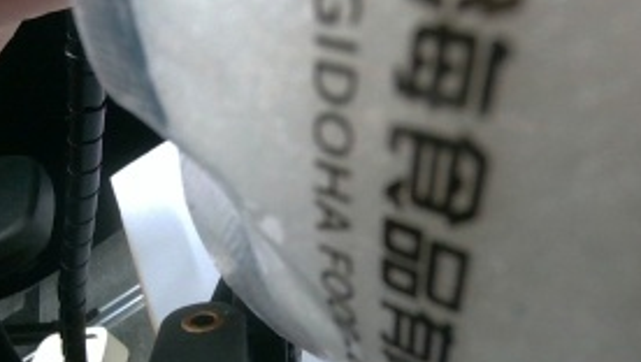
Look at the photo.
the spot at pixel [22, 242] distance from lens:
0.22 m
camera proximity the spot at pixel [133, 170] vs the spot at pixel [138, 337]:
the spot at pixel [133, 170]
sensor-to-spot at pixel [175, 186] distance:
0.35 m
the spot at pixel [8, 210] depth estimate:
0.23 m
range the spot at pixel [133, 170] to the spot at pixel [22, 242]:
0.16 m
